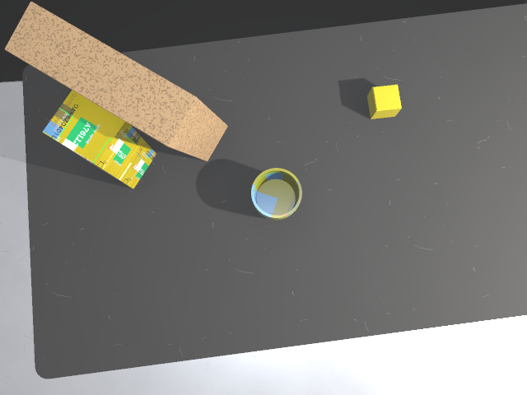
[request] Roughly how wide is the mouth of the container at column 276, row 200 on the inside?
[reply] 4 cm.
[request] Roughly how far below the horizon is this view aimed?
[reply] 80°.
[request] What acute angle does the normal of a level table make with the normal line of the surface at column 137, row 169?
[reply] 90°.
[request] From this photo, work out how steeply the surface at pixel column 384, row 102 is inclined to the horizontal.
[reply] 0°.
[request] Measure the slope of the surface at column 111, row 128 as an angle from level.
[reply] 0°.
